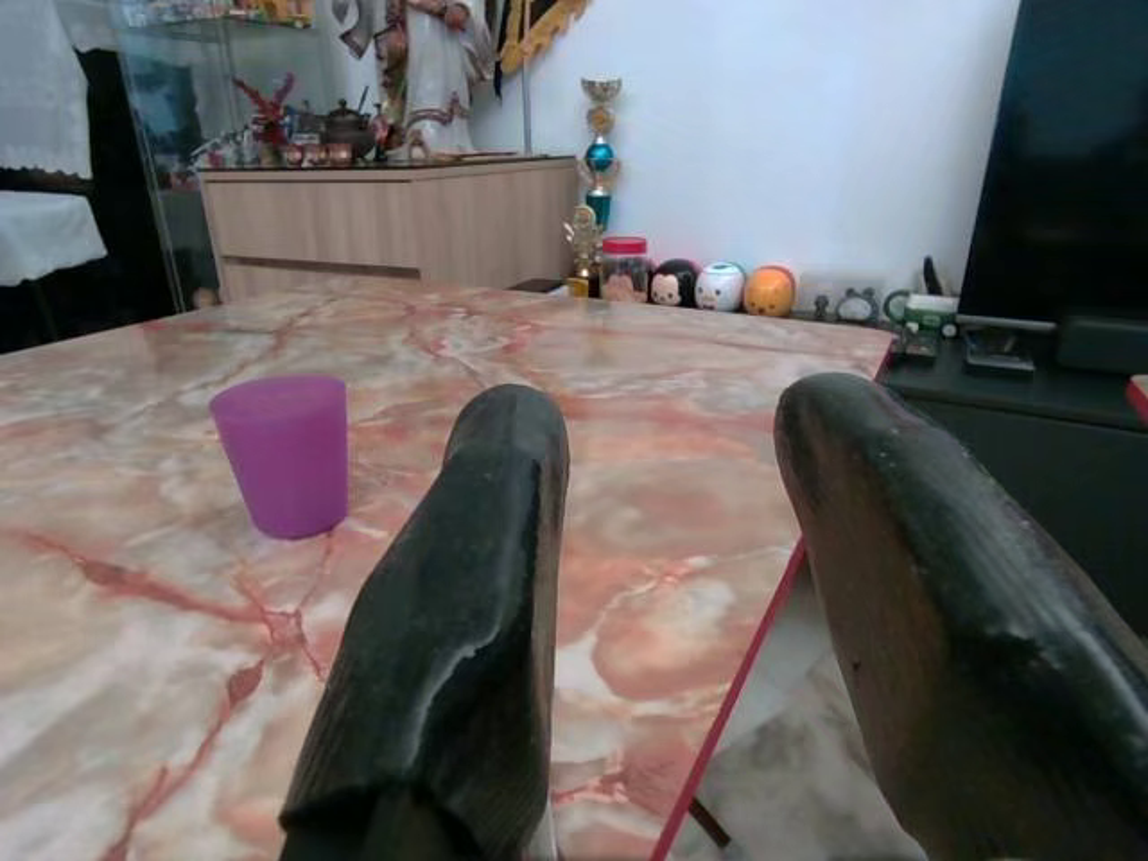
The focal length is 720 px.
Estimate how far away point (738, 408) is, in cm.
62.0
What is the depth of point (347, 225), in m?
1.346
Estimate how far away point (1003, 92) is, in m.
1.154
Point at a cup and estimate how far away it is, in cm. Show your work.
Position in the image: (280, 426)
Endpoints: (230, 460), (346, 453)
Size in the image = sqrt((346 - 230)**2 + (460 - 453)**2) = 116 px
Actual size ~ 6.3 cm
Distance from the camera = focal length * actual size / size in the image = 720 * 6.3 / 116 = 39.1 cm
